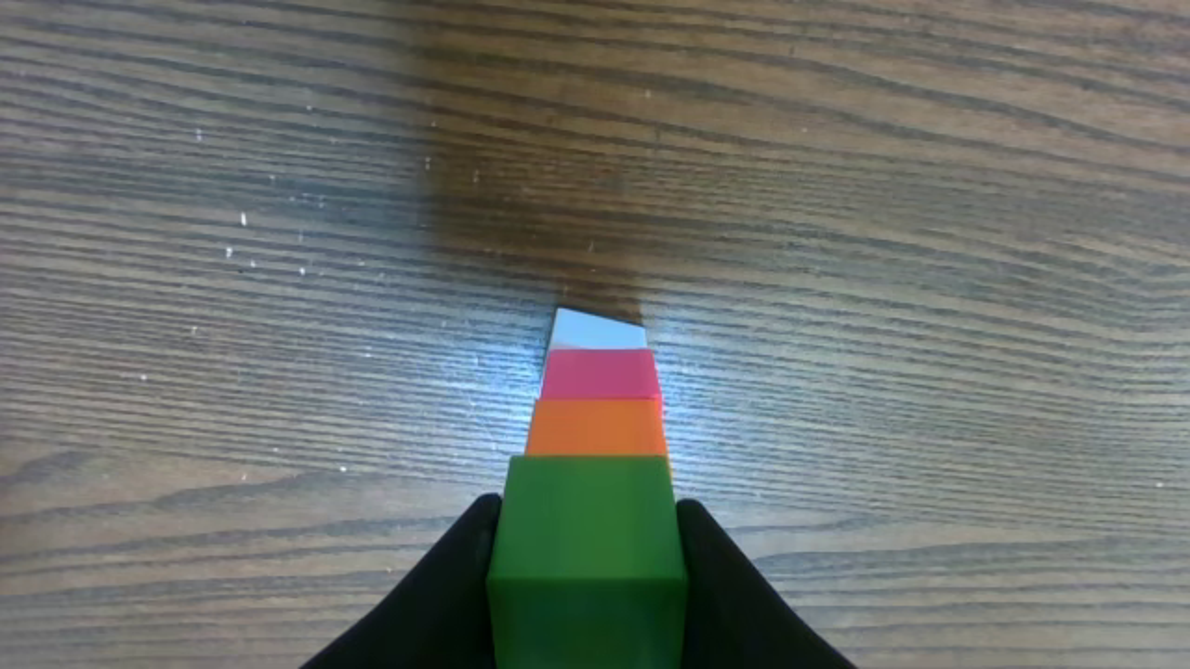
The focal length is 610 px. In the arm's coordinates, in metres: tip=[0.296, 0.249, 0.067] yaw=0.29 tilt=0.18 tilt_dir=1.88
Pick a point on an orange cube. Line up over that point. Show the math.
Orange cube: at (595, 428)
Going straight down, the gripper lands at: (594, 527)
Offset right in the image ≈ 0.000 m
Offset up in the image ≈ 0.013 m
Image right, in the arm's axes = (cos(yaw), sin(yaw)) = (cos(0.29), sin(0.29)) = (0.958, 0.286)
Image up, in the arm's axes = (-sin(yaw), cos(yaw)) = (-0.286, 0.958)
Move = offset right · image right + offset up · image up = 0.000 · (0.958, 0.286) + 0.013 · (-0.286, 0.958) = (-0.004, 0.012) m
Goal = tip + move = (0.296, 0.249) + (-0.004, 0.012) = (0.292, 0.261) m
Distance to move = √((-0.004)² + 0.012²) = 0.013 m
Already lined up (within 0.02 m)? 0.013 < 0.02, so yes
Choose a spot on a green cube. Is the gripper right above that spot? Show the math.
Green cube: at (586, 511)
Going straight down, the gripper lands at: (594, 527)
Offset right in the image ≈ -0.001 m
Offset up in the image ≈ 0.010 m
Image right, in the arm's axes = (cos(yaw), sin(yaw)) = (cos(0.29), sin(0.29)) = (0.958, 0.286)
Image up, in the arm's axes = (-sin(yaw), cos(yaw)) = (-0.286, 0.958)
Move = offset right · image right + offset up · image up = -0.001 · (0.958, 0.286) + 0.010 · (-0.286, 0.958) = (-0.004, 0.009) m
Goal = tip + move = (0.296, 0.249) + (-0.004, 0.009) = (0.292, 0.258) m
Distance to move = √((-0.004)² + 0.009²) = 0.010 m
Lined up (within 0.02 m)? 0.010 < 0.02, so yes
